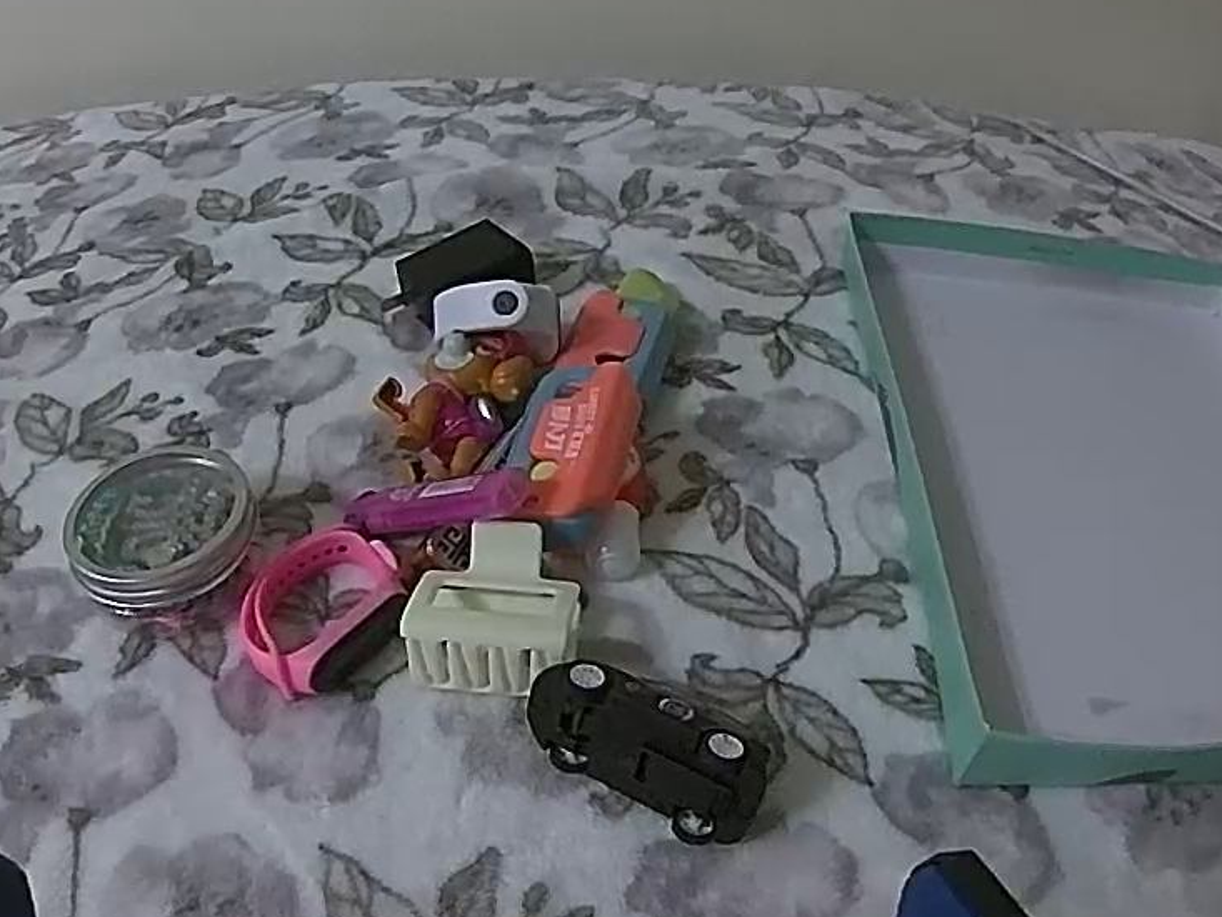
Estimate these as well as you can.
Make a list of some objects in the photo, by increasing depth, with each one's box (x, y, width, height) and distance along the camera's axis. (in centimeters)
1. black toy car: [527, 660, 248, 184]; 28.1 cm
2. pink wristband: [238, 527, 169, 172]; 31.8 cm
3. purple plastic object: [343, 469, 187, 68]; 31.8 cm
4. brown toy figurine: [375, 378, 132, 102]; 37.9 cm
5. brown toy figurine: [432, 333, 108, 77]; 38.8 cm

